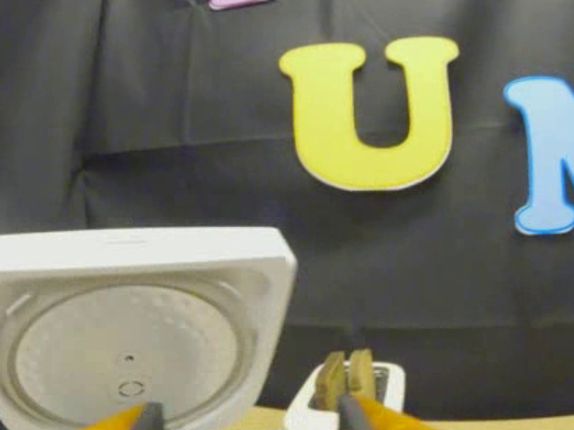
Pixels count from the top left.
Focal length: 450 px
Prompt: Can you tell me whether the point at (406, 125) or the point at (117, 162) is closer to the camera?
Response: The point at (406, 125).

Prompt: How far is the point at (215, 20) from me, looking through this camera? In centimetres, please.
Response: Around 96.1 cm.

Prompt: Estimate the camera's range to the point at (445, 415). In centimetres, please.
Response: Around 72.4 cm.

